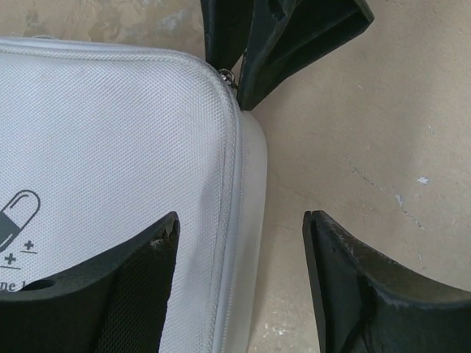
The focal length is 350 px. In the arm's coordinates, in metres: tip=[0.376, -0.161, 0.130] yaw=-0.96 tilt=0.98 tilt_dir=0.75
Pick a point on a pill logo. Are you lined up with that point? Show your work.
Pill logo: pixel (11, 219)
Spot straight below the gripper: (286, 215)
Error right in the picture ~ -0.142 m
Error up in the picture ~ -0.002 m
Picture right, in the arm's axes = (cos(yaw), sin(yaw)) = (cos(-0.96), sin(-0.96)) = (0.574, -0.819)
Picture up, in the arm's axes = (-sin(yaw), cos(yaw)) = (0.819, 0.574)
Move = error right * picture right + error up * picture up = -0.142 * (0.574, -0.819) + (-0.002) * (0.819, 0.574) = (-0.083, 0.115) m
Target = tip + move = (0.376, -0.161) + (-0.083, 0.115) = (0.293, -0.046) m
Distance to move = sqrt((-0.083)**2 + 0.115**2) = 0.142 m
Lined up (within 0.02 m)? 0.142 >= 0.02, so no
